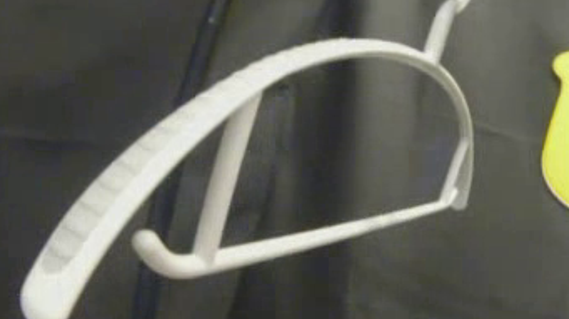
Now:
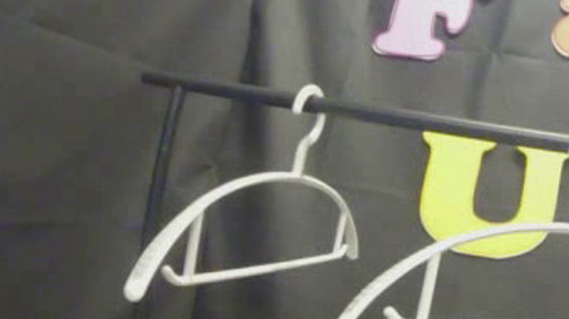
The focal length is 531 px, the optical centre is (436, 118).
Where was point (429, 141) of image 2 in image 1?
[561, 72]
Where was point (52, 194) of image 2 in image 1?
[78, 102]
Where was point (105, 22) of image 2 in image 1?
out of view
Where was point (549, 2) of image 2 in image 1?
out of view
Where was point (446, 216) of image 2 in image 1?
out of view
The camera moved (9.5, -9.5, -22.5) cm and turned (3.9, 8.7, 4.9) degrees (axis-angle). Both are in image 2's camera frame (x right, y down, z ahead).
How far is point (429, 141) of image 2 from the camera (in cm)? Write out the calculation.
In image 1: (561, 72)
Lens distortion: too large to triangulate
Estimated depth: about 119.6 cm
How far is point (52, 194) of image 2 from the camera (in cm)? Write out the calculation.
In image 1: (78, 102)
Lens distortion: too large to triangulate
Estimated depth: about 78.7 cm
